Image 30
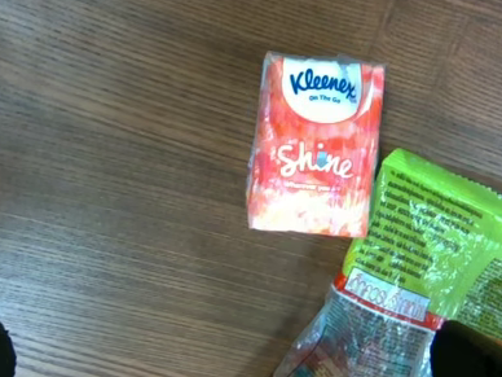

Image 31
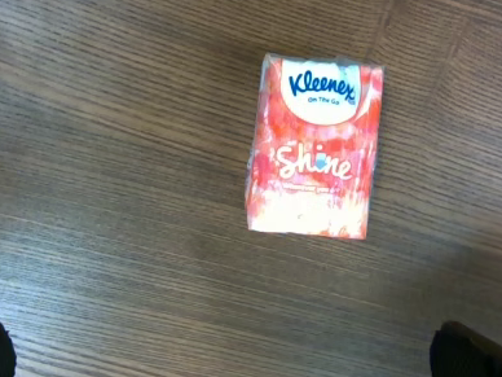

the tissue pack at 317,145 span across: 5.2 cm
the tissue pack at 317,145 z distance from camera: 17.4 cm
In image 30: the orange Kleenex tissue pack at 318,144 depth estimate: 17.4 cm
